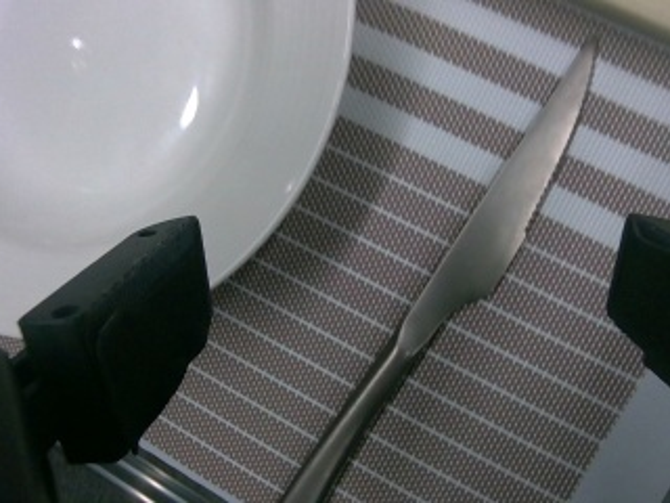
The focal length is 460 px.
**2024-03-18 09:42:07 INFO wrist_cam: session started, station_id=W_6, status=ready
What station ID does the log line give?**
The log line gives the station ID as W_6.

**Tell me how far into the scene the surface at (99, 353) sits, measured from the camera. Tell me briefly.**
About 6.5 centimeters from the camera.

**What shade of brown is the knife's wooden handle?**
It isn't wooden; the handle is grey metal.

**Is the surface at (583, 86) in excess of 33 centimeters from the lens?**
No

**Give me the depth of the steel knife at (478, 256). Answer in a sentence.**
The camera is 16.1 centimeters from the steel knife at (478, 256).

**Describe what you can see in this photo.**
A metal knife with a serrated edge lies diagonally on a striped mat, beside a shiny white dish that is partly out of view. Two dark gripper fingers come in from the left and right edges.

**Next, the distance between the surface at (465, 342) and the steel knife at (478, 256). Tell me briefly.**
Just about 3.3 centimeters.

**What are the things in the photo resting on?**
They are on a woven-looking mat with brownish-grey and pale stripes.

